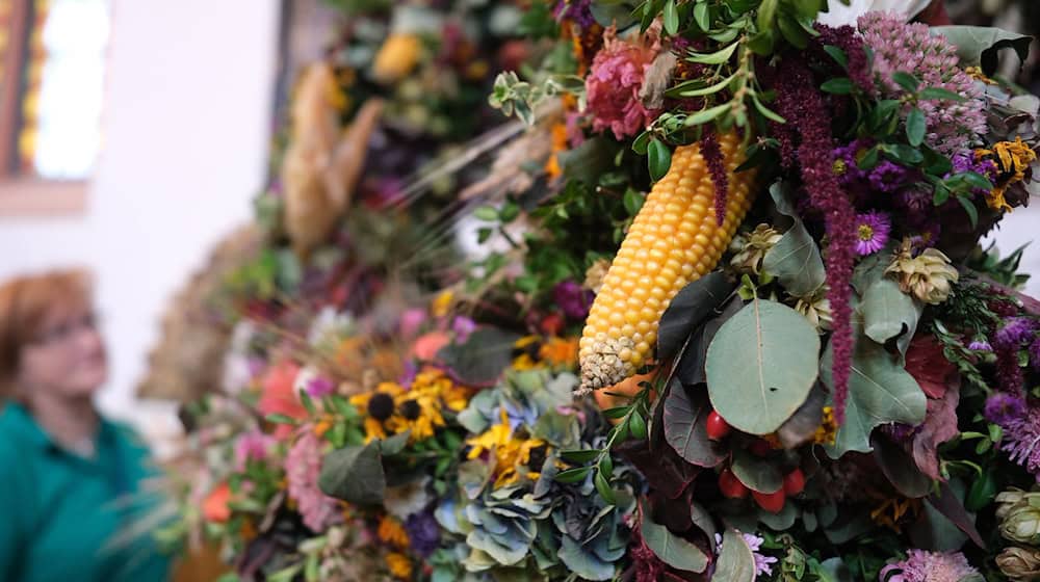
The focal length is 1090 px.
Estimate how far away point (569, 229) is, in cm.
79.8
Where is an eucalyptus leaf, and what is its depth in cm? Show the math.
Location: (758, 369)
Edges: (739, 429), (783, 305)
Size in pixels = sqrt((783 - 739)**2 + (429 - 305)**2) = 132 px
True size ~ 7.3 cm
Depth = focal length * true size / size in pixels = 1090 * 7.3 / 132 = 60.3 cm
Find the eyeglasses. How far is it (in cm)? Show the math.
Location: (68, 329)
Edges: (33, 343), (97, 318)
Size in pixels = sqrt((97 - 33)**2 + (343 - 318)**2) = 69 px
True size ~ 9.5 cm
Depth = focal length * true size / size in pixels = 1090 * 9.5 / 69 = 150.1 cm
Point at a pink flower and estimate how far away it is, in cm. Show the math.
Location: (620, 85)
Edges: (616, 28), (616, 136)
Size in pixels = 136 - 28 = 108 px
True size ~ 6.8 cm
Depth = focal length * true size / size in pixels = 1090 * 6.8 / 108 = 68.6 cm
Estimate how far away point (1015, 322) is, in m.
0.64
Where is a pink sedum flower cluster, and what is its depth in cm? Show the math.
Location: (930, 74)
Edges: (873, 12), (976, 139)
Size in pixels = sqrt((976 - 873)**2 + (139 - 12)**2) = 164 px
True size ~ 9.4 cm
Depth = focal length * true size / size in pixels = 1090 * 9.4 / 164 = 62.5 cm
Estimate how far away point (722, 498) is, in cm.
67.7
